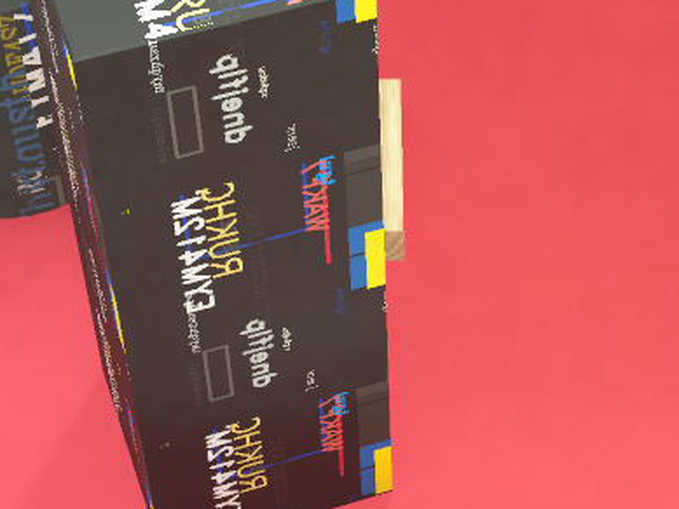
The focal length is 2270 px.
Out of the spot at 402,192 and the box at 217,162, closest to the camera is the box at 217,162.
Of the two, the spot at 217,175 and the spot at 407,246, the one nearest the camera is the spot at 217,175.
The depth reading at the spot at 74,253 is 74.1 cm.
